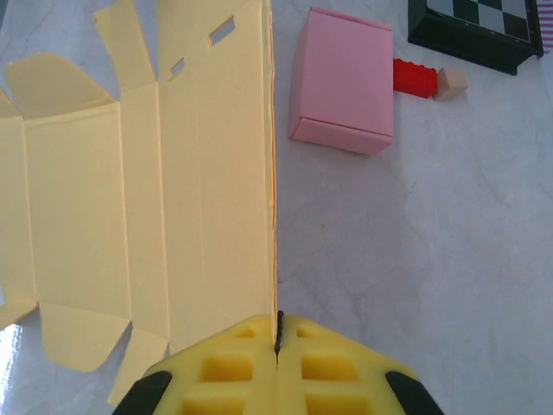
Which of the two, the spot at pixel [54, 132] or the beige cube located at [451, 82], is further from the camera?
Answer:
The beige cube located at [451, 82]
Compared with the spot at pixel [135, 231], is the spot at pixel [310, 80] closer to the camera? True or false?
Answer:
False
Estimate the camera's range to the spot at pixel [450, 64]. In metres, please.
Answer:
0.472 metres
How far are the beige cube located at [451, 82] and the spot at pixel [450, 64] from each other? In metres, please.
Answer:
0.073 metres
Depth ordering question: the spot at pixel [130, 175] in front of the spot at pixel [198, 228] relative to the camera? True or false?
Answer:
False
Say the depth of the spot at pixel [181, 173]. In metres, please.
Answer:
0.167 metres
